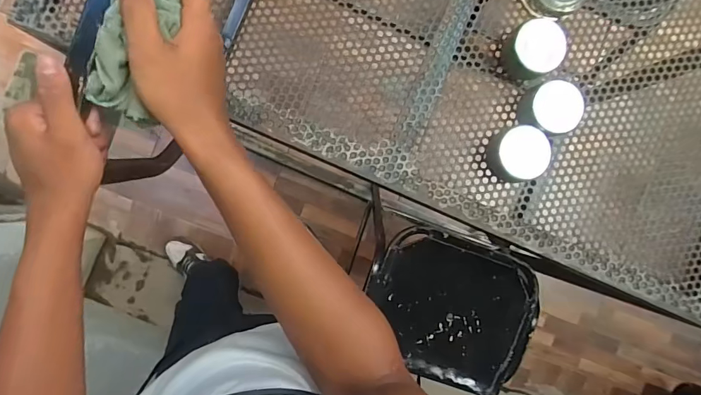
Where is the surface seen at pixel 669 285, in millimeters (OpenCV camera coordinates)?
(505, 140, 669)

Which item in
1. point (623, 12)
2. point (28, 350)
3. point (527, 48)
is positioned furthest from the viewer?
point (623, 12)

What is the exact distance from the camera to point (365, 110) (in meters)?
0.638

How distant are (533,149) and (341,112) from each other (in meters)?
0.286

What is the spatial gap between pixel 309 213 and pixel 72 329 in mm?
1044

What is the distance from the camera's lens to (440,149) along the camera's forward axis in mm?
643

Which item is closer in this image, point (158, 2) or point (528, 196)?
point (158, 2)

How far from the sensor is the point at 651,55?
662 millimetres

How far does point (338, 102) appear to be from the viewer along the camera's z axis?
0.636 meters

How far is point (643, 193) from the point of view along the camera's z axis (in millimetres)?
662

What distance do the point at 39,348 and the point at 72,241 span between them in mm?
80

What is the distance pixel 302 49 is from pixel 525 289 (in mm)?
691

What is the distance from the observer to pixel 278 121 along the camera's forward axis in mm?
627

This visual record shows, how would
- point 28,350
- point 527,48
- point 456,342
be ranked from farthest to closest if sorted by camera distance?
point 456,342 → point 527,48 → point 28,350

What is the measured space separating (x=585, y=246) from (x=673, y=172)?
0.191m

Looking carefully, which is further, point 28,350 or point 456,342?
point 456,342

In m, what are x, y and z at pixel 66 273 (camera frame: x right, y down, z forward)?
(-0.220, 0.059, 0.321)

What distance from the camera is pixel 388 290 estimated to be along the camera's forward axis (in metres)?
0.911

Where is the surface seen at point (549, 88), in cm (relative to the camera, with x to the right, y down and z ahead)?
(28.3, -15.5, 60.1)

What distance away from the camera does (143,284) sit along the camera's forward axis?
1.326m

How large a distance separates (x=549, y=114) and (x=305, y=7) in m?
0.396

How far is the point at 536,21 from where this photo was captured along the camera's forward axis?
0.592 meters

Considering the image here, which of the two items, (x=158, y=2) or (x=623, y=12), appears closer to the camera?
(x=158, y=2)
